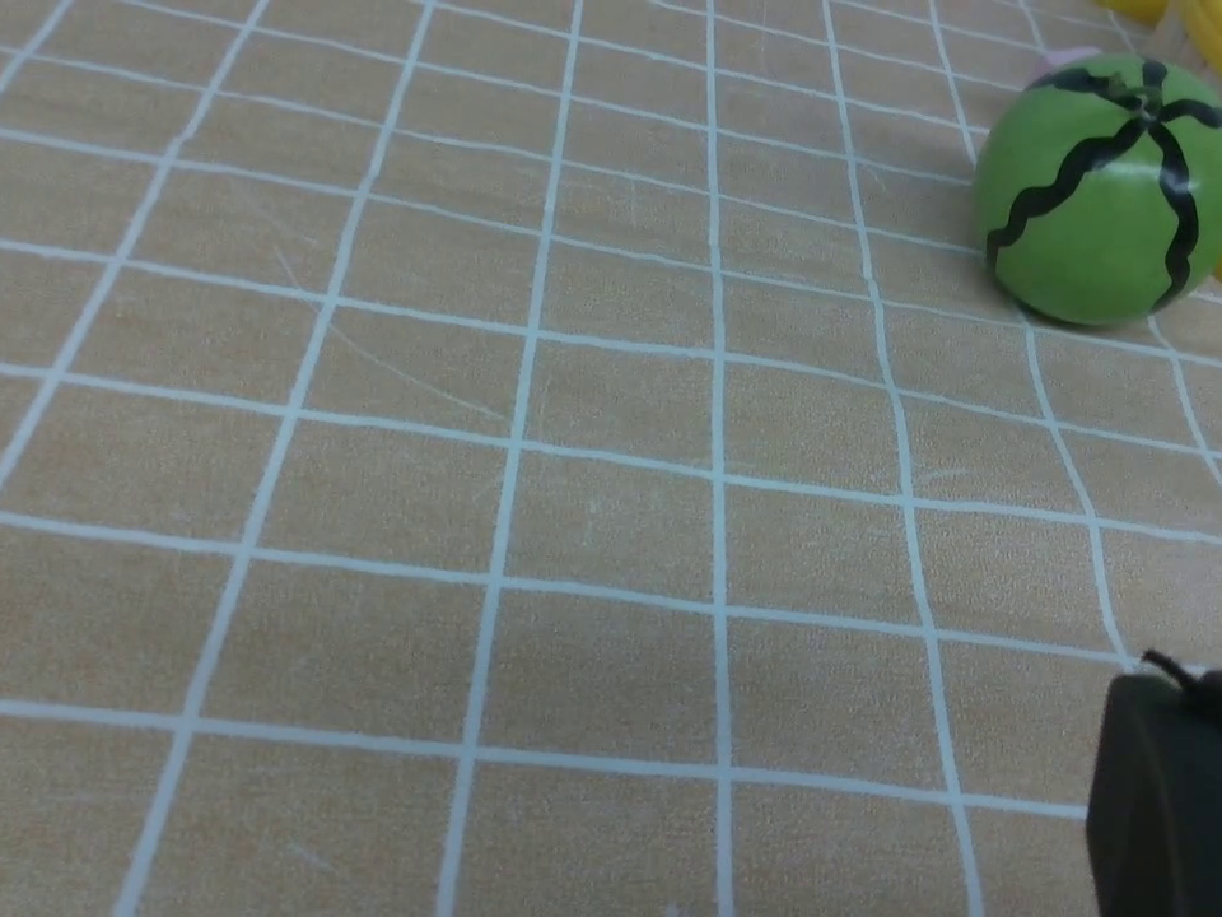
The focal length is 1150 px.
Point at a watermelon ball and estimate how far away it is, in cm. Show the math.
Pixel: (1114, 157)
Edges: (1081, 60), (1142, 317)
Size in the image = √((1142 - 1081)² + (317 - 60)²) = 264 px
Physical size ≈ 7.3 cm
Distance from the camera = focal length · physical size / size in the image = 1150 · 7.3 / 264 = 31.8 cm
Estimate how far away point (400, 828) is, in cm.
20.0
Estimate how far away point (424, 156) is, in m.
0.33
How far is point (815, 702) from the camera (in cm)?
23.9
